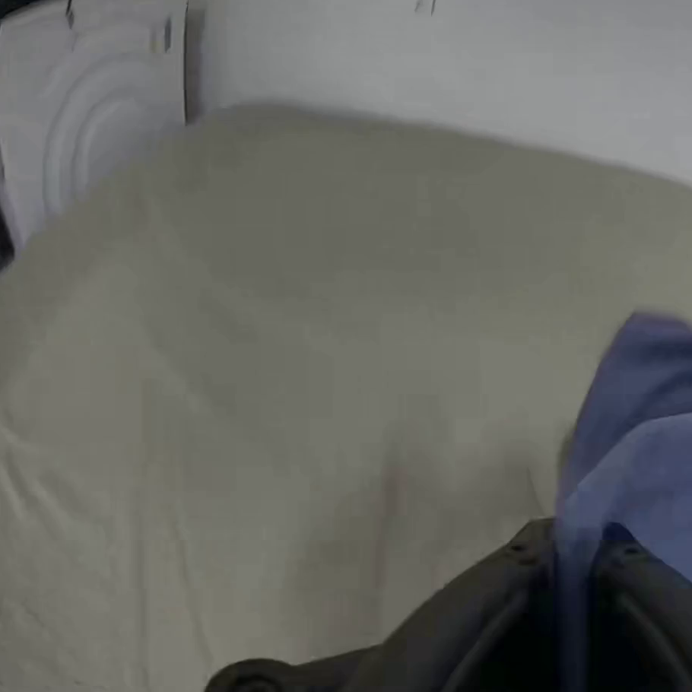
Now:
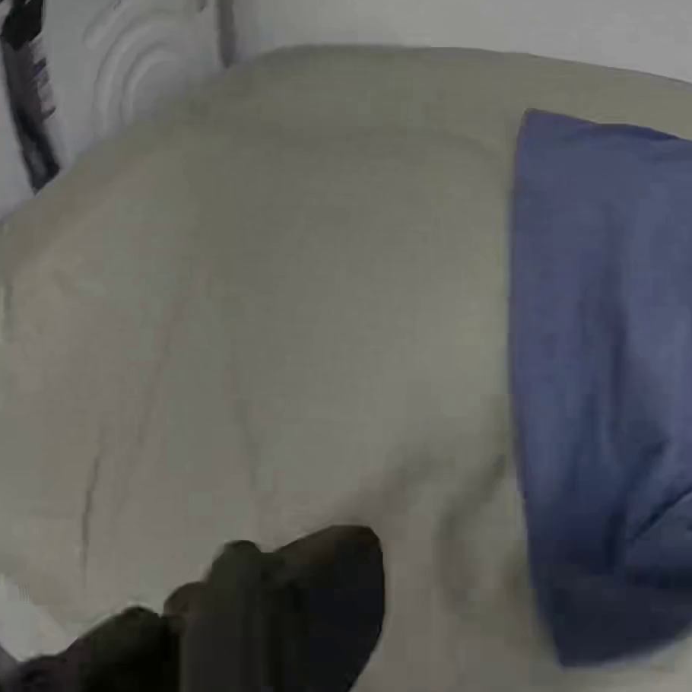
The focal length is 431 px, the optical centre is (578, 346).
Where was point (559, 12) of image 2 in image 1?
[530, 91]
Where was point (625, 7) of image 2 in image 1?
[599, 90]
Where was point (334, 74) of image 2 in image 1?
[277, 184]
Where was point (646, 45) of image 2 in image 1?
[618, 131]
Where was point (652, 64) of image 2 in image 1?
[622, 151]
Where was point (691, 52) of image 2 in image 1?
[664, 141]
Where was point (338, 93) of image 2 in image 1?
[273, 226]
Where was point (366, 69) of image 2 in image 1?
[310, 179]
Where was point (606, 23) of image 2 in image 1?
[578, 106]
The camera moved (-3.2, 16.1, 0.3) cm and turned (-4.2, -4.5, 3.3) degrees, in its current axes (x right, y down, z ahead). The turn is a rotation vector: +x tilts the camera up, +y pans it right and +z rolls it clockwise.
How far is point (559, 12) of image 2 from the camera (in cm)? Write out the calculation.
Same point in image 1: (530, 91)
Lens distortion: too large to triangulate
Depth by eye ≈ 84.6 cm
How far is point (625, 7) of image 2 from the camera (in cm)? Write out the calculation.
Same point in image 1: (599, 90)
Lens distortion: too large to triangulate
Depth by eye ≈ 83.8 cm
